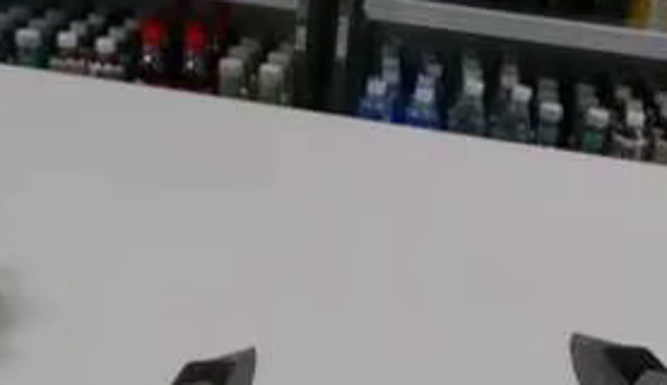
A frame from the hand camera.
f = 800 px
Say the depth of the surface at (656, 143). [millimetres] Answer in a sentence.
From where the picture was taken, the surface at (656, 143) is about 1304 mm away.
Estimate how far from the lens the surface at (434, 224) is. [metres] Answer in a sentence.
Measured from the camera, the surface at (434, 224) is 0.492 m away.
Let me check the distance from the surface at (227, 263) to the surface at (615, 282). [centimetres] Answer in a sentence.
Going straight from the surface at (227, 263) to the surface at (615, 282) covers 22.2 cm.
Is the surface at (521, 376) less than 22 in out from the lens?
yes
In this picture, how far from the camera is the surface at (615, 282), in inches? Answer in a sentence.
The camera sees the surface at (615, 282) at a depth of 17.9 in.
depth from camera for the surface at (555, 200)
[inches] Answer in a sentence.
Measured from the camera, the surface at (555, 200) is 21.1 in away.
